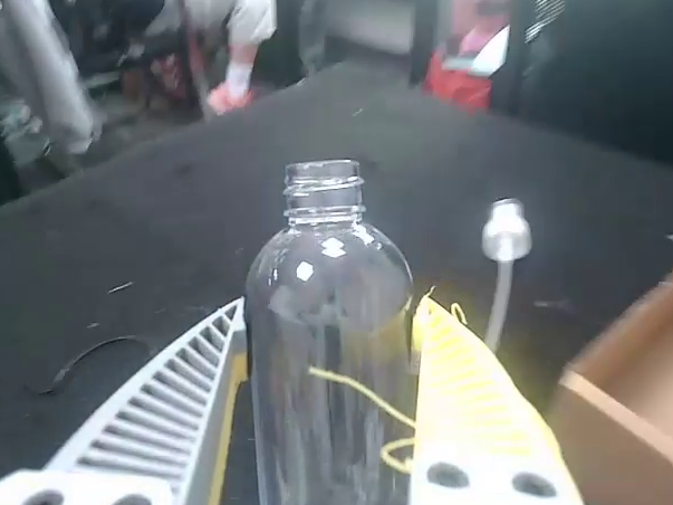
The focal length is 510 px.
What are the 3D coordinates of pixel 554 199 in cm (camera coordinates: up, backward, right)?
(3.9, -38.0, 16.0)

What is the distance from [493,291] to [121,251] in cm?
24.7

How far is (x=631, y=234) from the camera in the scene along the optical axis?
34.8cm

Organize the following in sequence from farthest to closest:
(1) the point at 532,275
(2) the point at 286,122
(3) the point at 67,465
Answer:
(2) the point at 286,122
(1) the point at 532,275
(3) the point at 67,465

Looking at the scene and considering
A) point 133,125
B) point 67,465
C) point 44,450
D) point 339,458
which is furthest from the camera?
point 133,125

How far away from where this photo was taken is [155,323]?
29.3 centimetres

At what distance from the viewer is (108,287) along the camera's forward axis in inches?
12.48

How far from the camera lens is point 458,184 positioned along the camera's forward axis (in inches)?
15.73

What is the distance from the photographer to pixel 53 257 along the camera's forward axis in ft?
1.124

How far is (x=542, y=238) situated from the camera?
1.136ft

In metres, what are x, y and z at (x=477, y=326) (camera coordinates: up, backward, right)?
(-0.041, -0.286, 0.078)

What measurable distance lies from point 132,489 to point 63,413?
21.0 centimetres

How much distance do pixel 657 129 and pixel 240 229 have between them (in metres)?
0.447

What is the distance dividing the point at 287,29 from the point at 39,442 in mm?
1885

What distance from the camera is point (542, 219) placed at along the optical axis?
362 mm

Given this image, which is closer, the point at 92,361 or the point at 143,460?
the point at 143,460

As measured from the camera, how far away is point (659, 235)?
34.5cm

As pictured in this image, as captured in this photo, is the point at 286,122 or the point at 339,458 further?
the point at 286,122

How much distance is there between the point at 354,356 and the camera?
0.113m

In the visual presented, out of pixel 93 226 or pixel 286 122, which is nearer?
pixel 93 226

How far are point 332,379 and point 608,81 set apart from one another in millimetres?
582

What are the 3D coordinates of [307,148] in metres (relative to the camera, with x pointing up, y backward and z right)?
(0.095, -0.461, -0.027)
